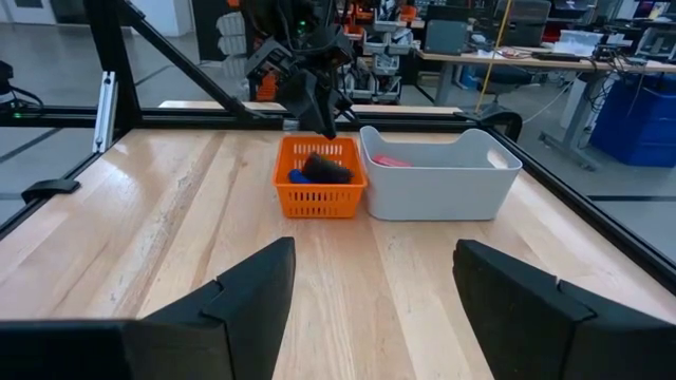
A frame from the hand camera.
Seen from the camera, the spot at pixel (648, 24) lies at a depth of 3.39 m.
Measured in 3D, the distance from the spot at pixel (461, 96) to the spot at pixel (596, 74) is 1.18 m.
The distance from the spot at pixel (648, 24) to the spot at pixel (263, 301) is 4.85 m.
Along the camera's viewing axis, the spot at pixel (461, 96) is 3.39 m out.
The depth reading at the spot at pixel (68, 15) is 4.26 m.
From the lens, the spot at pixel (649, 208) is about 2.03 m away.
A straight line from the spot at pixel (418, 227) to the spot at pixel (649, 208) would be 2.38 m long.
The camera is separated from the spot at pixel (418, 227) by 0.43 m.
